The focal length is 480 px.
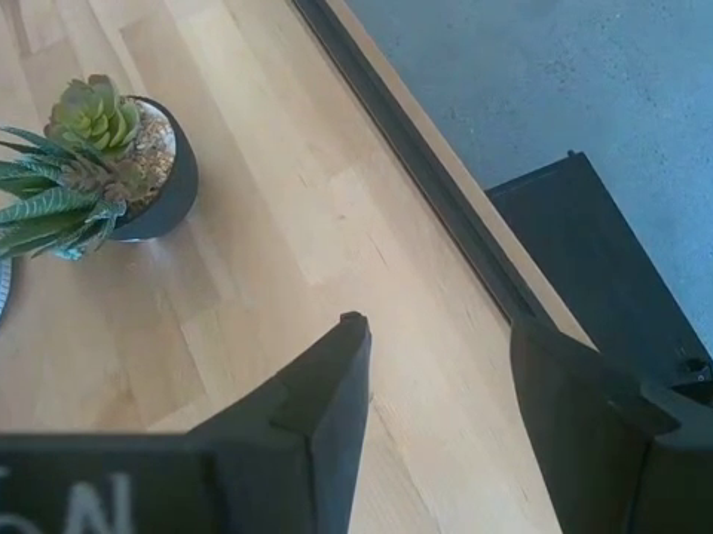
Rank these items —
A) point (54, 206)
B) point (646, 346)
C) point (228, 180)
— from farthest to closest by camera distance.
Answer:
point (646, 346)
point (228, 180)
point (54, 206)

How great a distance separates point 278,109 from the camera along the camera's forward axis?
39.4 centimetres

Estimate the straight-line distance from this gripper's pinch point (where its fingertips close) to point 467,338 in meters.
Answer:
0.21

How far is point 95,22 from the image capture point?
463mm

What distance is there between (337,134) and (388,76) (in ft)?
0.20

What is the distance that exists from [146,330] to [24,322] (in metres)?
0.10

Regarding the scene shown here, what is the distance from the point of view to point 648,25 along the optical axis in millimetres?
1339

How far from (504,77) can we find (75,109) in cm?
128.3

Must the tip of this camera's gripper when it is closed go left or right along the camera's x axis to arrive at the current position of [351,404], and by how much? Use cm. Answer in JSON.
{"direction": "left", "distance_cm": 1.8}

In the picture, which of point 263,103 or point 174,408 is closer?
point 174,408

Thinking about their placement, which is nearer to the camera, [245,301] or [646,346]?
[245,301]

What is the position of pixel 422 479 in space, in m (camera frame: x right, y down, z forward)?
(0.040, 0.128, 0.288)

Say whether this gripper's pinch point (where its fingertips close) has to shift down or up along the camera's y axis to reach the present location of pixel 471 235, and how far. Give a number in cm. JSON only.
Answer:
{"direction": "up", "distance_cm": 4.0}

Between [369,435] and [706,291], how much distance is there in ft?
3.74

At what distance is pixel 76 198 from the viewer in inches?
11.57

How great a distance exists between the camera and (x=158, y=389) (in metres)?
0.34

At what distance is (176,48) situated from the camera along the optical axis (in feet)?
1.43

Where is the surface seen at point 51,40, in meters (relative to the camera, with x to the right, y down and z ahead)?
(-0.285, -0.212, 0.465)

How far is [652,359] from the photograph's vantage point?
0.59 metres

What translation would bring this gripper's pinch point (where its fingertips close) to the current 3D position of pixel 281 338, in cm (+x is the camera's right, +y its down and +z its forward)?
(-6.8, 3.1, 22.4)

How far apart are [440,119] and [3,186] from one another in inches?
47.55

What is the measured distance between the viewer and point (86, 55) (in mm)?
451

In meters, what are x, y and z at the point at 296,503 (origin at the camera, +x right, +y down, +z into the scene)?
(-0.008, 0.030, 0.062)

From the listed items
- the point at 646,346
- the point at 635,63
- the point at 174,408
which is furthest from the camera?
the point at 635,63

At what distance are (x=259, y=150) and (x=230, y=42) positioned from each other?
117mm

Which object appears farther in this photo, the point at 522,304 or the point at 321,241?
the point at 321,241

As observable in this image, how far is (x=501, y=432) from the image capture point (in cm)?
28.7
